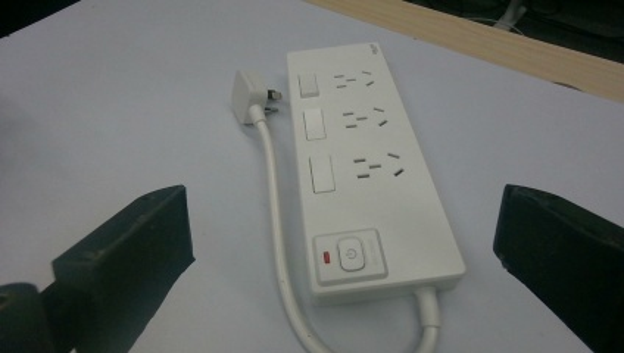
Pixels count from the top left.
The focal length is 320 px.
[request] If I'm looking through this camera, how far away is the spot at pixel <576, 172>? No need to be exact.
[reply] That's 23 centimeters.
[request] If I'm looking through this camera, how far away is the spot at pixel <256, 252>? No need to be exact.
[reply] That's 21 centimeters.
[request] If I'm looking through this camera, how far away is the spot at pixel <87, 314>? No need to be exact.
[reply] That's 6 centimeters.
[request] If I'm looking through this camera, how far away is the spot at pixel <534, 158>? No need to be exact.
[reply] That's 24 centimeters.
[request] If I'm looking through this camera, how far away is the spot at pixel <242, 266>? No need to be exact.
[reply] That's 20 centimeters.
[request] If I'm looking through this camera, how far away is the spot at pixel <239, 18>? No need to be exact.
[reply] That's 37 centimeters.
